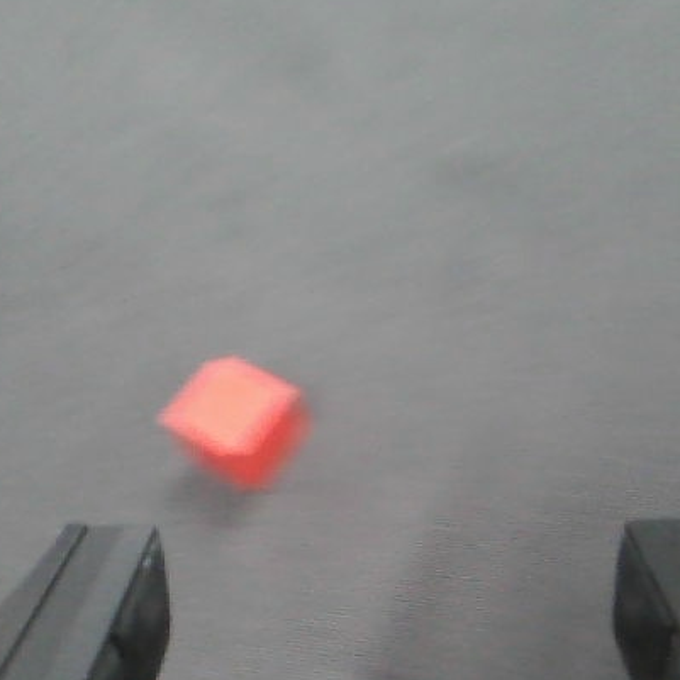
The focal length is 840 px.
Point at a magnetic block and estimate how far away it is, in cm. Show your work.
Position in the image: (236, 416)
Endpoints: (203, 466), (268, 374)
Size in pixels = √((268 - 203)² + (466 - 374)²) = 113 px
True size ≈ 4.8 cm
Depth = focal length × true size / size in pixels = 840 × 4.8 / 113 = 35.7 cm
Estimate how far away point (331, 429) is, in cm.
36.7
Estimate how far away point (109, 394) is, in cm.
38.6
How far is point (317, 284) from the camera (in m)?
0.417
